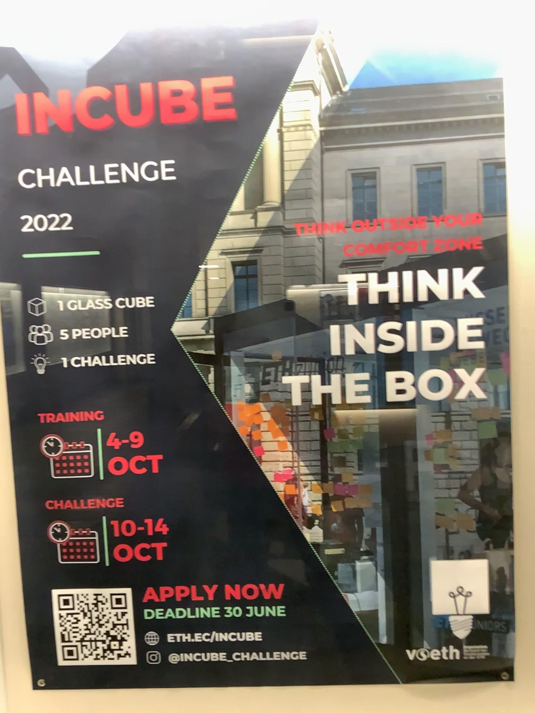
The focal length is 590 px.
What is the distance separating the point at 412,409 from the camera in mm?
981

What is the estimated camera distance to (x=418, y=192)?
37.7 inches

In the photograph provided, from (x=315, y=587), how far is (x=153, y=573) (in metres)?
0.28

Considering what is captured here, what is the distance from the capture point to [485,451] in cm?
98

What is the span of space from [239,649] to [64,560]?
344 millimetres

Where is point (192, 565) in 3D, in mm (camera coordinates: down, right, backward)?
(376, -129, -1021)

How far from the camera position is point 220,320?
0.99 m

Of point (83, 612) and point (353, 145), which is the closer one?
point (353, 145)

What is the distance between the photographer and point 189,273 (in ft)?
3.22

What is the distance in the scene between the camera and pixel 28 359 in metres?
1.01

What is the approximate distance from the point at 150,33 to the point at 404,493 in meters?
0.86

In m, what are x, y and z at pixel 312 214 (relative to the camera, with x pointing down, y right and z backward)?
(-0.22, 0.07, -0.96)

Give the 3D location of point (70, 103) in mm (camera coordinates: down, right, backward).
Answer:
(-407, -326, -975)

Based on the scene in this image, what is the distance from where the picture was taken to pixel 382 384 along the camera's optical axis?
3.22 ft

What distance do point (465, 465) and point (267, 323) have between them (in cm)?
41

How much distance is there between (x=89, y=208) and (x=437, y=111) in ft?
1.94

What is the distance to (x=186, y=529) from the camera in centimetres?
102

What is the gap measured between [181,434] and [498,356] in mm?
547

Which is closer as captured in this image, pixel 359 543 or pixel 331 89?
pixel 331 89

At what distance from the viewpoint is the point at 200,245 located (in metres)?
0.98
